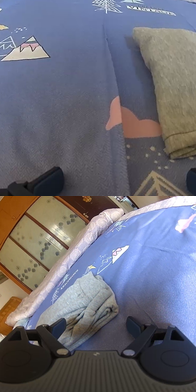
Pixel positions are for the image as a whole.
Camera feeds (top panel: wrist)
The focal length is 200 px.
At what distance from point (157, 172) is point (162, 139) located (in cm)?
3.9

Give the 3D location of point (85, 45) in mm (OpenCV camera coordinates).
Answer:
(-23, -94, 347)

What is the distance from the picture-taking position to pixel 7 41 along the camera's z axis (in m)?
0.37

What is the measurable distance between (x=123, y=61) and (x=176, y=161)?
7.42 inches

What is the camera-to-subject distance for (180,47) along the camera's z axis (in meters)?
0.23

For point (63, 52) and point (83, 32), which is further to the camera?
point (83, 32)

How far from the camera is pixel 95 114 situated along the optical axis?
0.20 metres

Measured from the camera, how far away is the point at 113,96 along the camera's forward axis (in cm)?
22.8

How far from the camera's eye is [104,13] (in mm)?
529

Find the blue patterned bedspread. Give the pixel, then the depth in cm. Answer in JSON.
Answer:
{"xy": [30, 107], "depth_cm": 21.3}

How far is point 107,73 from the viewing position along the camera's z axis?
0.27m

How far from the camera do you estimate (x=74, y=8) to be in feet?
1.84

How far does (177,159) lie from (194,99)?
64 millimetres

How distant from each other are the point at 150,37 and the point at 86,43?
5.12 inches

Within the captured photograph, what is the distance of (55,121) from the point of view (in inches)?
7.71

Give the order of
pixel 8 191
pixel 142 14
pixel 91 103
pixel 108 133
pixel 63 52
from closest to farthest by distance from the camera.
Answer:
pixel 8 191 → pixel 108 133 → pixel 91 103 → pixel 63 52 → pixel 142 14

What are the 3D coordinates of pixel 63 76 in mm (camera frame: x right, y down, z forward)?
(-48, -30, 266)

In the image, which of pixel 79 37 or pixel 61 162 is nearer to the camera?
pixel 61 162
